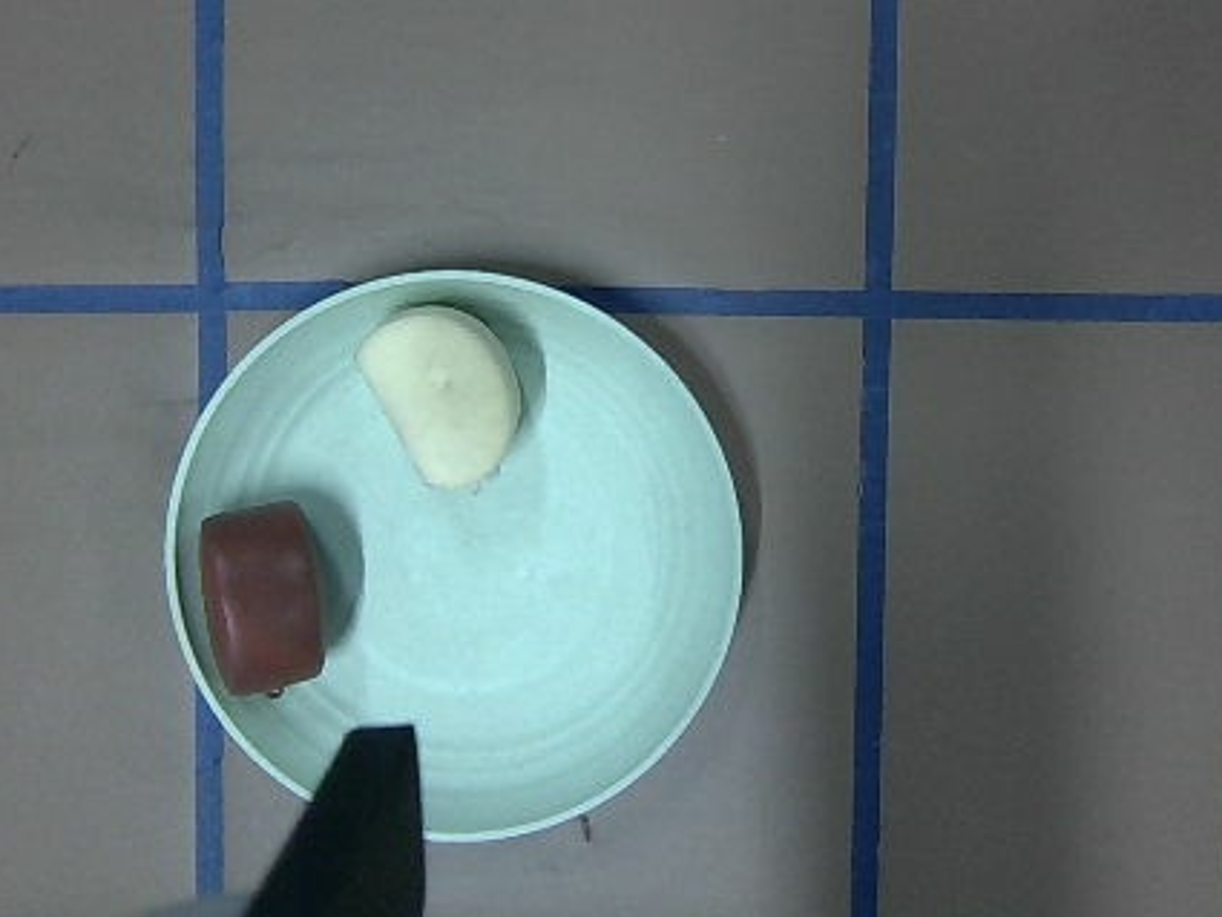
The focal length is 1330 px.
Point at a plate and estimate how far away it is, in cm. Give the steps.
Location: (539, 616)
Endpoints: (181, 459), (729, 642)
Size in pixels = sqrt((729 - 181)^2 + (642 - 459)^2) = 578 px
True size: about 20.0 cm
Distance = focal length * true size / size in pixels = 1330 * 20.0 / 578 = 46.0 cm
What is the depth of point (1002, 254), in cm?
48.2
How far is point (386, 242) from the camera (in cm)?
48.2
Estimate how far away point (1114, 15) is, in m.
0.48
